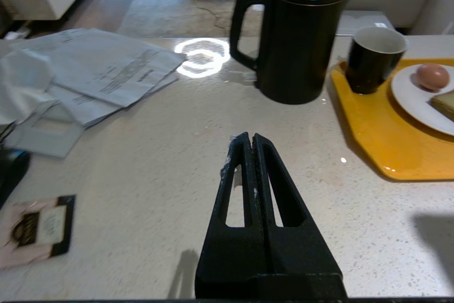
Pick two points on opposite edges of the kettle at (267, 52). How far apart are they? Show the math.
Real size ≈ 17.3 cm
Endpoints: (230, 52), (331, 52)
Size in pixels = 331 - 230 = 101 px
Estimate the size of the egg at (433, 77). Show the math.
Real size ≈ 5.0 cm
Endpoints: (433, 63), (433, 90)
Size in pixels = 90 - 63 = 27 px
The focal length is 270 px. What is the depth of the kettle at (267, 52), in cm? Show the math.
Distance = focal length · real size / size in pixels = 270 · 17.3 / 101 = 46.2 cm
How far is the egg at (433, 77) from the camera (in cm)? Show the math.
Distance = focal length · real size / size in pixels = 270 · 5.0 / 27 = 50.0 cm
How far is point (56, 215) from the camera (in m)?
0.378
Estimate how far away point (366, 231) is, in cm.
35.9
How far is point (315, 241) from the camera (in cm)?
8.3
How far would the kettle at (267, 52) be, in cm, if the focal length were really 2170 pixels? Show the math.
Distance = focal length · real size / size in pixels = 2170 · 17.3 / 101 = 371.7 cm
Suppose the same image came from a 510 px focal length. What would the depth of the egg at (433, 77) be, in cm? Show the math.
Distance = focal length · real size / size in pixels = 510 · 5.0 / 27 = 94.4 cm
